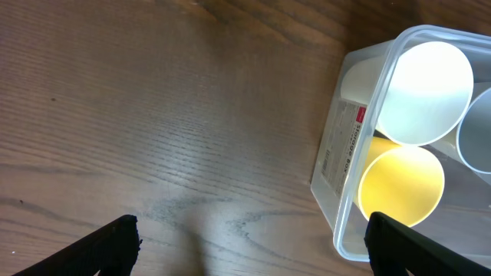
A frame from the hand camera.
Current distance from fingertips to the yellow cup at (403, 179)?
Options: 8 inches | 15 inches | 5 inches | 2 inches
8 inches

Quick check: fingertips to the container at (456, 225), along the approach axis, how far?
Options: 4 inches | 7 inches
7 inches

The white cup at (428, 96) — how far ahead of the fingertips along the approach axis?
Options: 5 inches | 10 inches | 2 inches | 20 inches
5 inches

is the container at (456, 225) more right than the gripper fingers
Options: Yes | No
Yes

To point the jaws dead-on at the white cup at (428, 96), how much should they move horizontally and vertically in the tool frame?
Options: left by 6 inches; up by 1 inch | right by 6 inches; up by 1 inch
right by 6 inches; up by 1 inch

